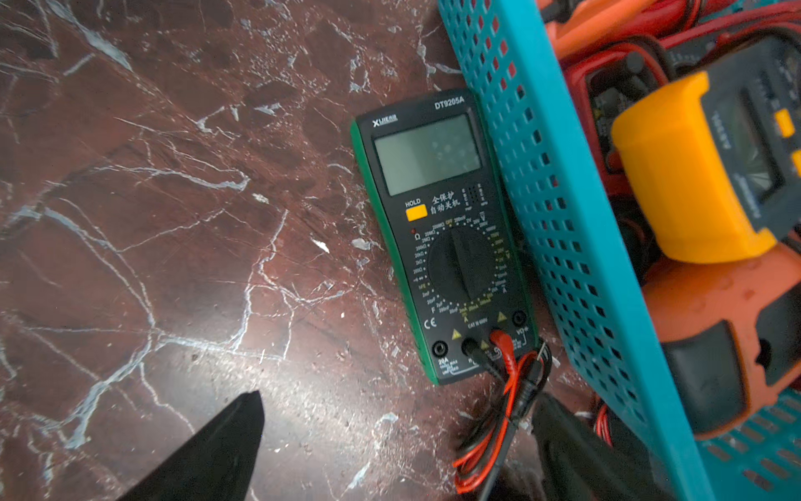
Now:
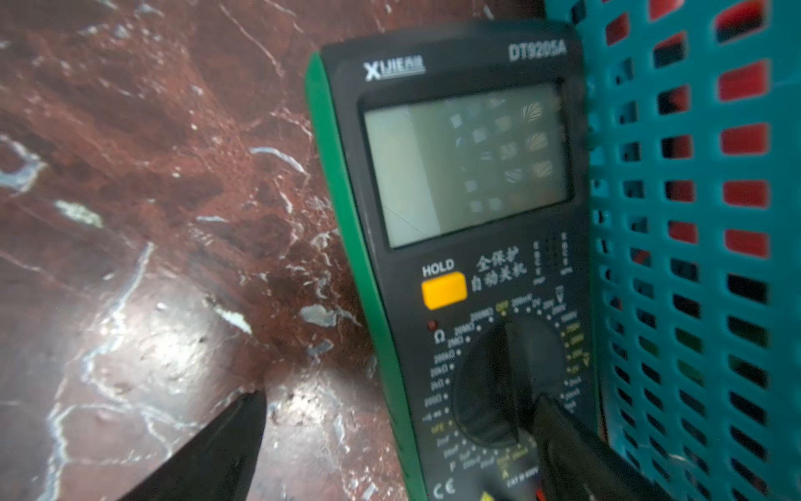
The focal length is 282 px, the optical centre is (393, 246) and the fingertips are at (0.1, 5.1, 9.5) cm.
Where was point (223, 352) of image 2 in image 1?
[316, 262]
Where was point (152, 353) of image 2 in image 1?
[285, 261]
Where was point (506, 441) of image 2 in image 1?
[463, 298]
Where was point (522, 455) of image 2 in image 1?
[474, 308]
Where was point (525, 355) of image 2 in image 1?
[466, 249]
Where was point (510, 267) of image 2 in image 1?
[450, 201]
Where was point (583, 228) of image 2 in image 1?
[490, 182]
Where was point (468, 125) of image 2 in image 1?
[422, 139]
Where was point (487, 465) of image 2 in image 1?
[453, 312]
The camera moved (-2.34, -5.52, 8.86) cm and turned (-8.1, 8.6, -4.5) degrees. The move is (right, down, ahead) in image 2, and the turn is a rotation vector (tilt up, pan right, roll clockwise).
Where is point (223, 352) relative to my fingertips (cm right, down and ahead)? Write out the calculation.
Match in image 1: (316, 262)
Lens distortion: small
Corrected for the turn = (316, 262) rotated by (8.1, -8.6, 4.5) degrees = (268, 214)
Shift in y = 214 - 352 = -138 px
Pixels from centre = 214 - 246 = -32 px
Depth = (focal length * move down - pixels from centre * move ahead) / shift = (282 * (-5.52) - (-32) * 8.86) / (-138) = (-1556.64 - (-283.52)) / (-138) = -1273.12 / (-138) = 9.2 cm
Right of the camera ~ -5.6 cm
Down from the camera ~ 3.2 cm
Offset = (right, down, depth) - fingertips = (-5.6, 3.2, 9.2) - (0.1, 5.1, 9.5) = (-5.7, -1.9, -0.3) cm
Between the fingers? no
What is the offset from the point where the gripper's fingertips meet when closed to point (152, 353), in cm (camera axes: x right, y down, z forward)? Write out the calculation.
Match in image 1: (285, 261)
Lens distortion: small
Corrected for the turn = (285, 261) rotated by (8.1, -8.6, 4.5) degrees = (233, 210)
Shift in y = 210 - 353 = -143 px
Pixels from centre = 210 - 246 = -36 px
Depth = (focal length * move down - pixels from centre * move ahead) / shift = (282 * (-5.52) - (-36) * 8.86) / (-143) = (-1556.64 - (-318.96)) / (-143) = -1237.68 / (-143) = 8.7 cm
Right of the camera ~ -7.4 cm
Down from the camera ~ 3.1 cm
Offset = (right, down, depth) - fingertips = (-7.4, 3.1, 8.7) - (0.1, 5.1, 9.5) = (-7.5, -2.0, -0.8) cm
Between the fingers? no
